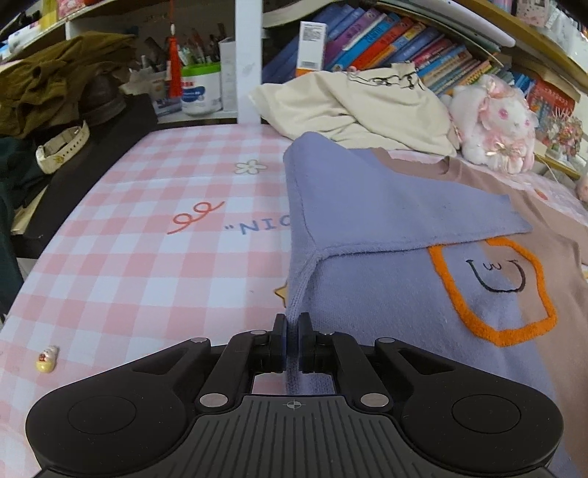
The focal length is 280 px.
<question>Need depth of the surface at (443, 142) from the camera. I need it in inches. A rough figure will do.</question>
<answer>15</answer>
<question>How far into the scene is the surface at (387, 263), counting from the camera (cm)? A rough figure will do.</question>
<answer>20</answer>
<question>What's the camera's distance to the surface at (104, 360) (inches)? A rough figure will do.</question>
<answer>6</answer>
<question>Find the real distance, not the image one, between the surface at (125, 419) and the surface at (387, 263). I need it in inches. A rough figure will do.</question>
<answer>7</answer>
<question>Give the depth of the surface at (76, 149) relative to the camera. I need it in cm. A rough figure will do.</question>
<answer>27</answer>
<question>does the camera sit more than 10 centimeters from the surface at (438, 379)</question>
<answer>Nope</answer>
